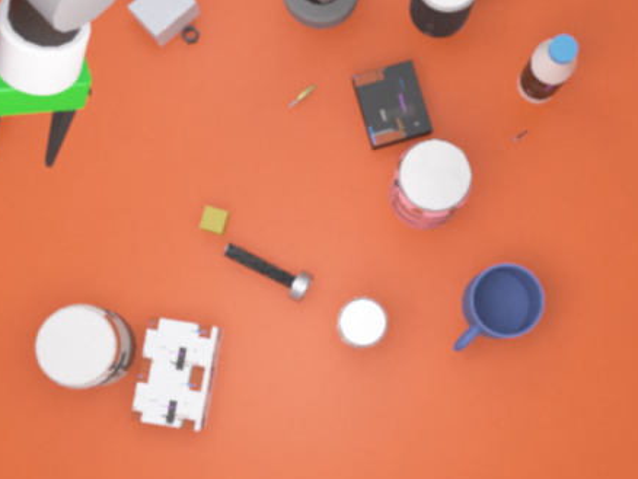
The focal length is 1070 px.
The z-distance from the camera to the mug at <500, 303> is forty-nine inches.
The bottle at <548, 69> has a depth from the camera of forty-six inches.
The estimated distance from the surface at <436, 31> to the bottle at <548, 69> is six inches.
